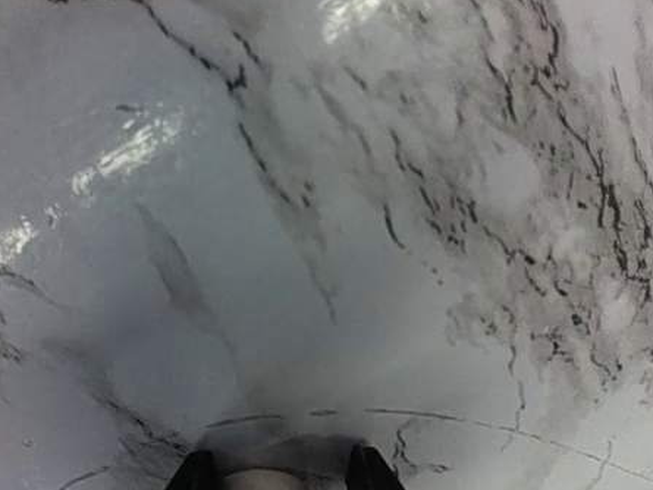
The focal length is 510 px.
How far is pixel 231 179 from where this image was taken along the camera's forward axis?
0.233 feet

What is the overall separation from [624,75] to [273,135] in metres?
0.06

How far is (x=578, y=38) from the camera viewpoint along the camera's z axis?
0.225ft

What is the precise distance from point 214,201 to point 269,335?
24 mm

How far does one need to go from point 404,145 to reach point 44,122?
5.3cm

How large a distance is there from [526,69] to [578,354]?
58mm

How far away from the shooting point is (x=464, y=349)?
8.9cm

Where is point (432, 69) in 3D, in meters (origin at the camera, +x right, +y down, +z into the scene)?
(0.015, -0.025, 0.068)

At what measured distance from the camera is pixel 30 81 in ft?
0.20

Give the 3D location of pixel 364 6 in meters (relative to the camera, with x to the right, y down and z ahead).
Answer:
(0.006, -0.032, 0.064)

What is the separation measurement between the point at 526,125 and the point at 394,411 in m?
0.06

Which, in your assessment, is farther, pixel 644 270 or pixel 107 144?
pixel 644 270

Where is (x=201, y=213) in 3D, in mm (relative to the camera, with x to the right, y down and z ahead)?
(-18, -5, 73)

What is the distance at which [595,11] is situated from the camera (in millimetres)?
67

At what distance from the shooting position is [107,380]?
8.3 cm

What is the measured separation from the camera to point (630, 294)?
90 millimetres

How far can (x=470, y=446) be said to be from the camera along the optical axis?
100 millimetres

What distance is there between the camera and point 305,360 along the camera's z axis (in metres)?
0.09

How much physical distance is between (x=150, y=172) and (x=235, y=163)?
1.2cm
